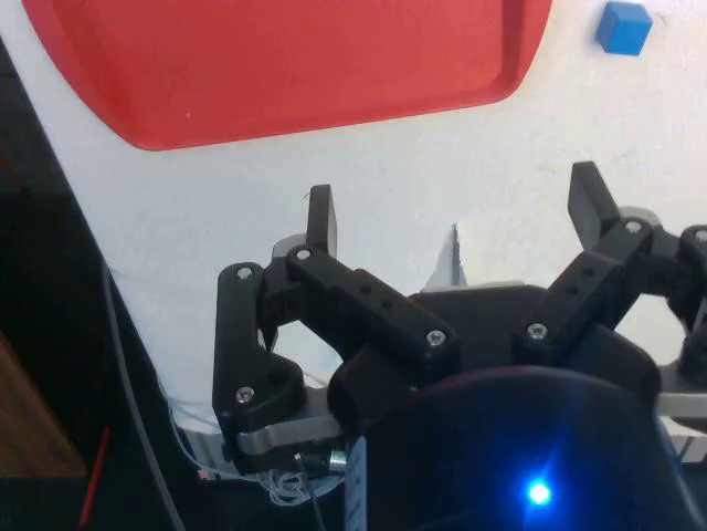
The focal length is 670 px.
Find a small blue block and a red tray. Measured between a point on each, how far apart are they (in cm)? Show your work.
Small blue block: at (625, 27), depth ≈ 51.8 cm
Red tray: at (298, 55), depth ≈ 56.0 cm
Gap in the image plane ≈ 25.4 cm
Depth gap = 56.0 - 51.8 = 4.2 cm
Total distance = sqrt(gap in the image plane^2 + depth gap^2) = sqrt(25.4^2 + 4.2^2) = 25.7 cm
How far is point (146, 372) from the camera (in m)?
1.234
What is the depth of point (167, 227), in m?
0.701
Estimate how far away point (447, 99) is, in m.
0.587
